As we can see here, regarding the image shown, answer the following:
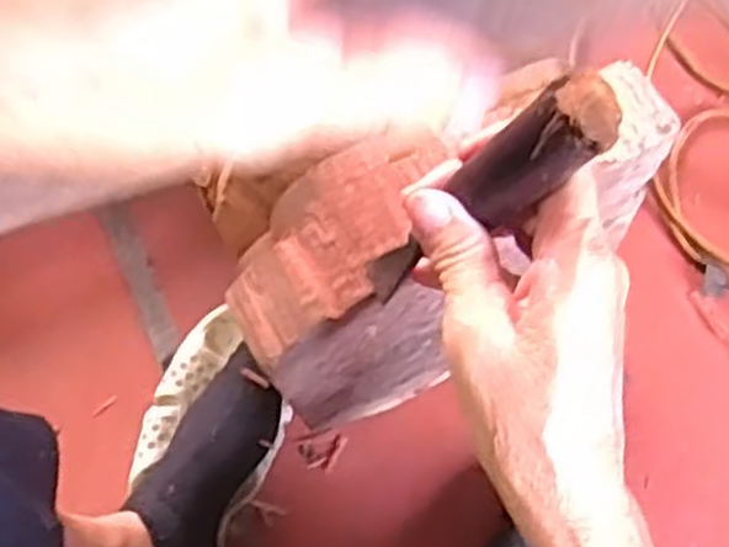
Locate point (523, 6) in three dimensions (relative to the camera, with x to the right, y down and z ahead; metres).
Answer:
(0.035, -0.059, 0.211)

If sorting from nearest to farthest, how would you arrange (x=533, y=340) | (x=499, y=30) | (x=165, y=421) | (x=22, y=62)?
(x=22, y=62)
(x=499, y=30)
(x=533, y=340)
(x=165, y=421)

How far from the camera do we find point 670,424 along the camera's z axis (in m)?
0.681

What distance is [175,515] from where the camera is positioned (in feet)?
1.925

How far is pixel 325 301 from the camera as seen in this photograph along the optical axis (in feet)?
1.344

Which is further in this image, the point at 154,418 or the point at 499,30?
the point at 154,418

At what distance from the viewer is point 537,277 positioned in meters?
0.313

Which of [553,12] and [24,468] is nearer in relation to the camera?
[553,12]

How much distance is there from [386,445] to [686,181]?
0.300m

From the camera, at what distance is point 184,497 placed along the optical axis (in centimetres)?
59.3

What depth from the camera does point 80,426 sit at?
0.692m

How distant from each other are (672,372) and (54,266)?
0.463m

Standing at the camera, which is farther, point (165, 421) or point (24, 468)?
point (165, 421)

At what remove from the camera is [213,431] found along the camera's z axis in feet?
1.987

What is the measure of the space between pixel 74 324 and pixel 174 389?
10.3cm

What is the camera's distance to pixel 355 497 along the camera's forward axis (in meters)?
0.668

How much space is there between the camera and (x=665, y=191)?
27.80 inches

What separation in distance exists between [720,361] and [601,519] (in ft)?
1.326

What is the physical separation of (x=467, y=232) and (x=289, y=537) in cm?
39.7

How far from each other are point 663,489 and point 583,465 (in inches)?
15.56

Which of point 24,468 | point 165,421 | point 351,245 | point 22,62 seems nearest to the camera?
point 22,62

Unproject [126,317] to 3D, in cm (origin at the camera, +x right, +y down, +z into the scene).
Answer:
(-17.3, 3.2, 72.3)

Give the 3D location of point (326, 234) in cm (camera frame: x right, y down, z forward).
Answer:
(-1.6, -1.7, 41.6)
